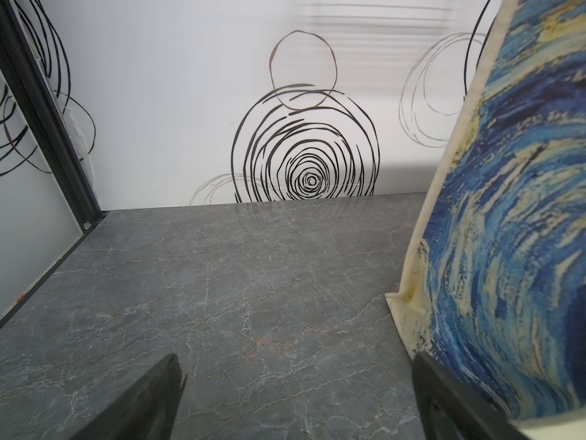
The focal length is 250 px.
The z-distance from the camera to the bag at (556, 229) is 114 mm.
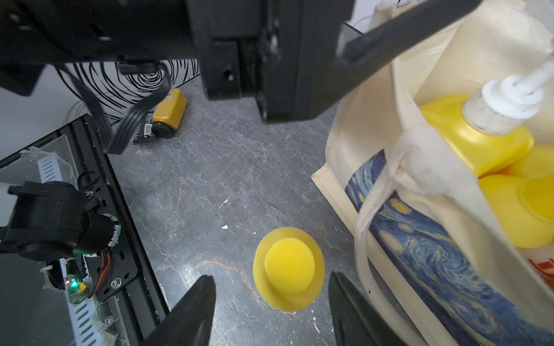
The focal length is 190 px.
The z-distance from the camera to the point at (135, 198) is 390 mm.
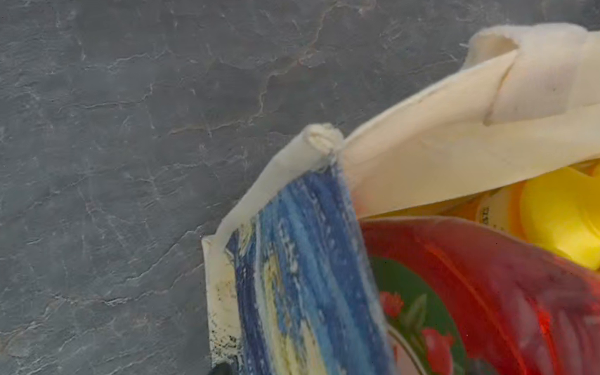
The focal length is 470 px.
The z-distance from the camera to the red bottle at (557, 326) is 95 mm.
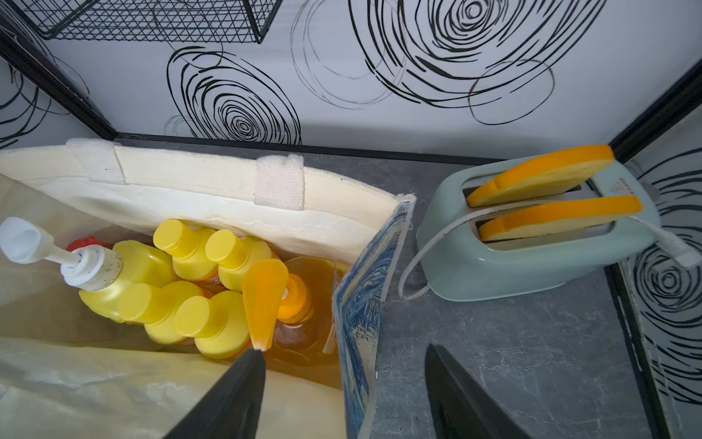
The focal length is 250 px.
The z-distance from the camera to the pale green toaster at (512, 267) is 257 mm.
